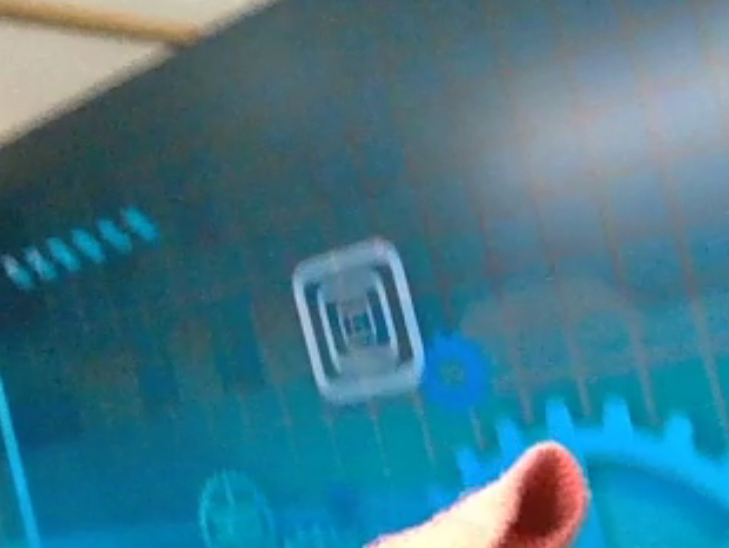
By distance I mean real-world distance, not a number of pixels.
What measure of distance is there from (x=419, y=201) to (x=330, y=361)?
0.129 m

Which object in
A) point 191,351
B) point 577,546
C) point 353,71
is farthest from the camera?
point 191,351

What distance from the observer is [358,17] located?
0.571 meters

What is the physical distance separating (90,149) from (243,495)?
28.8cm

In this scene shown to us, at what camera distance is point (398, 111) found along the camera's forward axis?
1.845 ft

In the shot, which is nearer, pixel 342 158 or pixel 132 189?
pixel 342 158

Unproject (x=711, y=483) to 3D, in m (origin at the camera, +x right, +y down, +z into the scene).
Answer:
(0.183, 0.111, 0.469)

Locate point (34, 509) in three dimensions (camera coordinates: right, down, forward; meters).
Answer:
(-0.284, 0.204, 0.815)

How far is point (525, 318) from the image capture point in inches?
20.67

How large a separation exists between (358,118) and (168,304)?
21.9cm

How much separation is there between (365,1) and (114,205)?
0.879 feet

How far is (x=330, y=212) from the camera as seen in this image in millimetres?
602

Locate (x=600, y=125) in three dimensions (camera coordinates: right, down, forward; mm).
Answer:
(127, -79, 488)

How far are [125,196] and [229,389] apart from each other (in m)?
0.167

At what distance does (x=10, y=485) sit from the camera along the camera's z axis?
0.831 metres

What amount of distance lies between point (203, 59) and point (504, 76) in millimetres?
233

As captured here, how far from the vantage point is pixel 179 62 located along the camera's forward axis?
2.176 ft

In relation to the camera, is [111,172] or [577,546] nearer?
[577,546]

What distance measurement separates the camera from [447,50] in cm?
53.8

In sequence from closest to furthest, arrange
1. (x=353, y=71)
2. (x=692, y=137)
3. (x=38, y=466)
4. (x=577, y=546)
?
(x=692, y=137) < (x=577, y=546) < (x=353, y=71) < (x=38, y=466)

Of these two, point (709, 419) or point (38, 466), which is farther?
point (38, 466)

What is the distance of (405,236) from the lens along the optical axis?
569mm

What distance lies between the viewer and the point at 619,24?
476 mm
